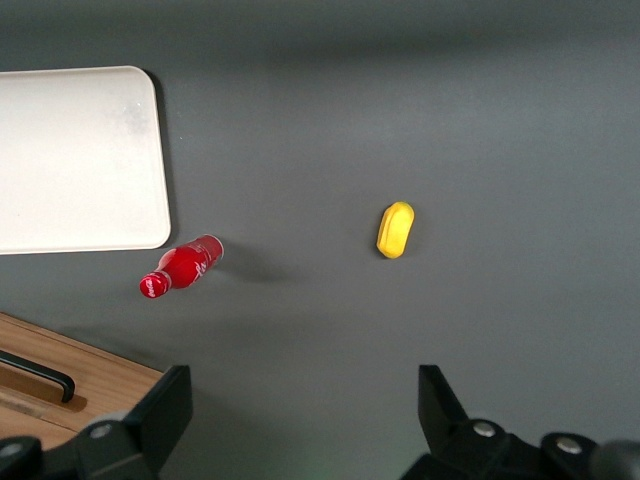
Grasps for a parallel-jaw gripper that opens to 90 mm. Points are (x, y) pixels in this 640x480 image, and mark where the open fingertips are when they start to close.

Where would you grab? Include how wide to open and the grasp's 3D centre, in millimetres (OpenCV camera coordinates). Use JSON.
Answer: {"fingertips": [[157, 257], [182, 291]], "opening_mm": 49, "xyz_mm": [-182, 40, 453]}

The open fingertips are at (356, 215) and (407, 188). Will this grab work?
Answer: No

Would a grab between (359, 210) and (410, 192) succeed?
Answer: No

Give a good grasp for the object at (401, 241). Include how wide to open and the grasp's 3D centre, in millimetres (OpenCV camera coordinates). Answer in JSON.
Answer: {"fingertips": [[373, 222], [411, 232]], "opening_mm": 59, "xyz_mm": [102, -19, 578]}

